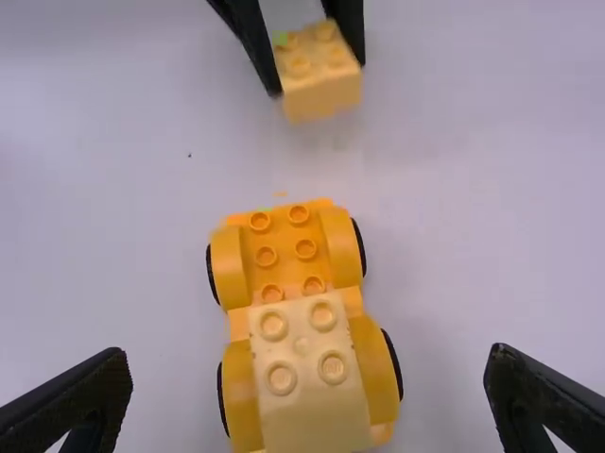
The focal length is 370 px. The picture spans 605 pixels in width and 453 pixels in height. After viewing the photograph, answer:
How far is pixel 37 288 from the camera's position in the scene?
16.9 cm

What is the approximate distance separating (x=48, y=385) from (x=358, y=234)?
0.118 meters

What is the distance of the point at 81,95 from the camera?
0.744 feet

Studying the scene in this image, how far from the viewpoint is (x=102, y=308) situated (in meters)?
0.164

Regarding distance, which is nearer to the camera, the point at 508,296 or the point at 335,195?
the point at 508,296

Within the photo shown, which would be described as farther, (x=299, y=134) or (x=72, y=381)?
(x=299, y=134)

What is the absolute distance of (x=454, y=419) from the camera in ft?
0.454

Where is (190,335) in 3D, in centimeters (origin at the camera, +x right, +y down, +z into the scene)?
(-4.8, 4.5, 15.7)

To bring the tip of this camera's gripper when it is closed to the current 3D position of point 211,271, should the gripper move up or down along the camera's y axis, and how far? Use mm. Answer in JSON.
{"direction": "up", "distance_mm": 19}

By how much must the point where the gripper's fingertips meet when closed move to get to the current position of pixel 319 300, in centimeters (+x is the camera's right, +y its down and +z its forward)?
(0.4, -1.2, 2.7)

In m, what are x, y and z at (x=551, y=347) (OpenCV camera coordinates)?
(0.100, 0.047, 0.149)

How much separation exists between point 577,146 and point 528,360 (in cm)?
16.6

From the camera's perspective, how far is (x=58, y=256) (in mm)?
177

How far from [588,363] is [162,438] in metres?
0.169

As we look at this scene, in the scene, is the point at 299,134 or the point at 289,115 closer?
the point at 289,115

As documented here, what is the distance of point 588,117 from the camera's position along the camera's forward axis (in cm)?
20.3

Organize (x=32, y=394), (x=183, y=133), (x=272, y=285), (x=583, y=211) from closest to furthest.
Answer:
1. (x=32, y=394)
2. (x=272, y=285)
3. (x=583, y=211)
4. (x=183, y=133)

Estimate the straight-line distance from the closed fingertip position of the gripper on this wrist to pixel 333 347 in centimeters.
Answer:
2.3

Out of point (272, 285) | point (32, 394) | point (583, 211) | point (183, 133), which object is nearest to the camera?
point (32, 394)

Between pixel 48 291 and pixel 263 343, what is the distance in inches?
4.60

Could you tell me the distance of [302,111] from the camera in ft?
0.504

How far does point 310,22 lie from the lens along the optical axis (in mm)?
250

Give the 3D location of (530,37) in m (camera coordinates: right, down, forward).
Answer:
(0.146, -0.125, 0.236)

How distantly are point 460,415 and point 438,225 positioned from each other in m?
0.082

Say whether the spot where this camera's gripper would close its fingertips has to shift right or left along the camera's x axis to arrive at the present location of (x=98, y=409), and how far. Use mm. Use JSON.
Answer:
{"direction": "left", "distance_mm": 46}

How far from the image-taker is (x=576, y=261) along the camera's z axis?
16.5 centimetres

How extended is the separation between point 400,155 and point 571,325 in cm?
10.9
